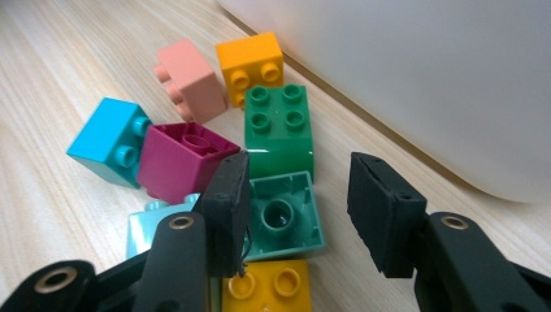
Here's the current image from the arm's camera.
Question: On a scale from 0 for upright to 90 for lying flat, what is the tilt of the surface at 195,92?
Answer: 2°

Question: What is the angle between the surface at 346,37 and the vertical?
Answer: 2°

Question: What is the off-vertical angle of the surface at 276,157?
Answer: 51°

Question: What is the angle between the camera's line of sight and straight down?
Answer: 28°

